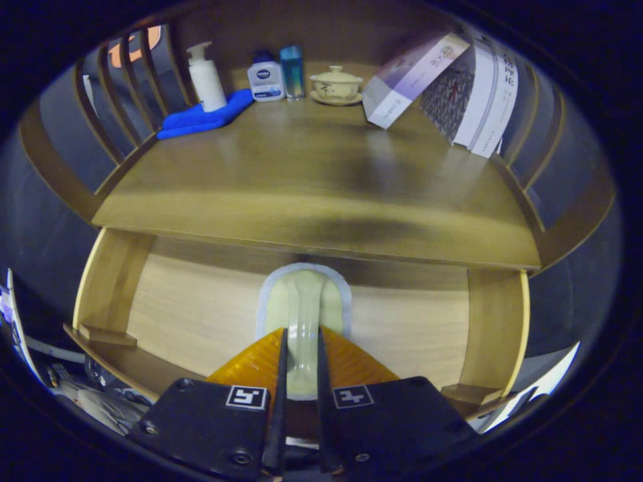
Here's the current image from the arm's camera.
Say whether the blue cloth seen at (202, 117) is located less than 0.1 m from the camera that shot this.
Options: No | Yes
No

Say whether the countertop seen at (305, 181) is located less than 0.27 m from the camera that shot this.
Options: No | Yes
Yes

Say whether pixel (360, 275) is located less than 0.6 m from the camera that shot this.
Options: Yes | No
Yes

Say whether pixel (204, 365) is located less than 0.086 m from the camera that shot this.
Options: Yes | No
No

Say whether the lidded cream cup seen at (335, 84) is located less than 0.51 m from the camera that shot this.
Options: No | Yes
Yes

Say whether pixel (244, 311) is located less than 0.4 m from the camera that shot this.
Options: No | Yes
Yes

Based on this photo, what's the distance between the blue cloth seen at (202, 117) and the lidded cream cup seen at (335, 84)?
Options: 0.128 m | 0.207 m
0.207 m

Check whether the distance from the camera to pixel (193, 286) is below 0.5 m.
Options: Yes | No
Yes

